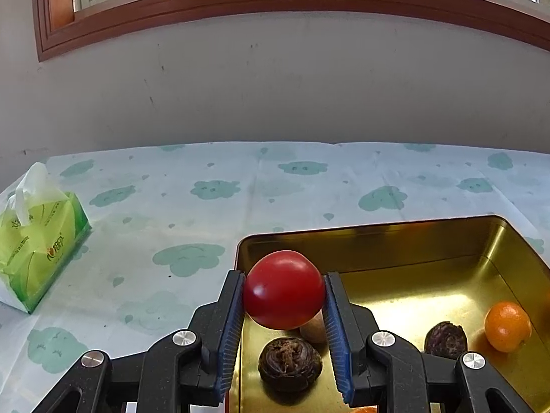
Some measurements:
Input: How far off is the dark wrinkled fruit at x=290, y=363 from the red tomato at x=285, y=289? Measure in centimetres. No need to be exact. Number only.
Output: 9
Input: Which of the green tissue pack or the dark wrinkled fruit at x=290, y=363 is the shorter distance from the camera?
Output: dark wrinkled fruit
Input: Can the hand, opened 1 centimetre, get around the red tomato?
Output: no
